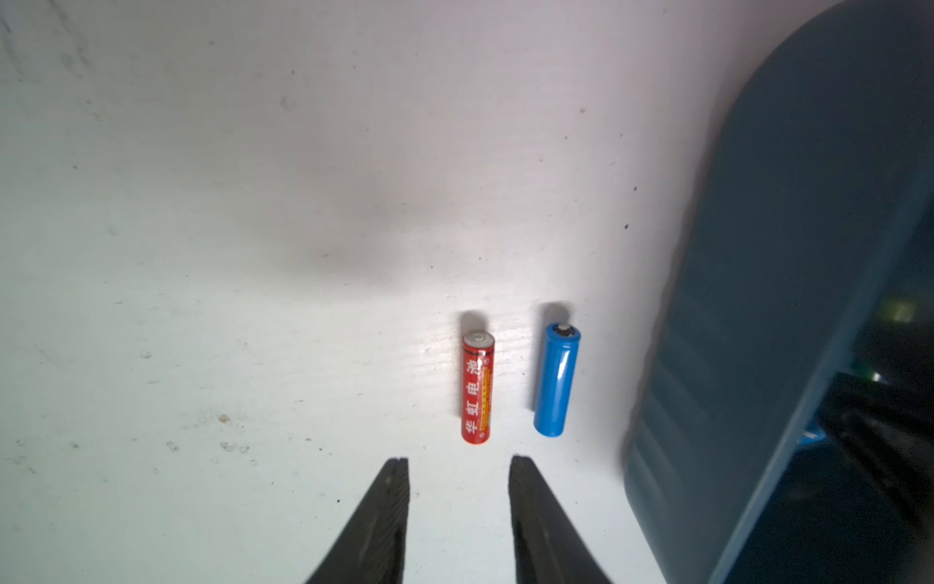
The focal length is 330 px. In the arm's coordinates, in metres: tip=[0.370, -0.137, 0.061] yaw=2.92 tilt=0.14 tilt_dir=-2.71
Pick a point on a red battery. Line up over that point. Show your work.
Red battery: at (478, 339)
Going straight down, the gripper lands at: (450, 366)
Offset right in the picture ≈ 0.011 m
Offset up in the picture ≈ 0.016 m
Picture right, in the arm's axes = (cos(yaw), sin(yaw)) = (cos(2.92), sin(2.92)) = (-0.976, 0.220)
Picture up, in the arm's axes = (-sin(yaw), cos(yaw)) = (-0.220, -0.976)
Move = offset right × picture right + offset up × picture up = 0.011 × (-0.976, 0.220) + 0.016 × (-0.220, -0.976) = (-0.014, -0.013) m
New position = tip + move = (0.370, -0.137) + (-0.014, -0.013) = (0.356, -0.150) m
Distance to move = √((-0.014)² + (-0.013)²) = 0.019 m
Lined up before moving (within 0.02 m)? 0.019 < 0.02, so yes
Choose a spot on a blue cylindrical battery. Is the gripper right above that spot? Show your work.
Blue cylindrical battery: at (562, 337)
Going straight down, the gripper lands at: (450, 366)
Offset right in the picture ≈ 0.043 m
Offset up in the picture ≈ 0.017 m
Picture right, in the arm's axes = (cos(yaw), sin(yaw)) = (cos(2.92), sin(2.92)) = (-0.976, 0.220)
Picture up, in the arm's axes = (-sin(yaw), cos(yaw)) = (-0.220, -0.976)
Move = offset right × picture right + offset up × picture up = 0.043 × (-0.976, 0.220) + 0.017 × (-0.220, -0.976) = (-0.046, -0.007) m
New position = tip + move = (0.370, -0.137) + (-0.046, -0.007) = (0.324, -0.144) m
Distance to move = √((-0.046)² + (-0.007)²) = 0.047 m
Lined up (within 0.02 m)? 0.047 ≥ 0.02, so no
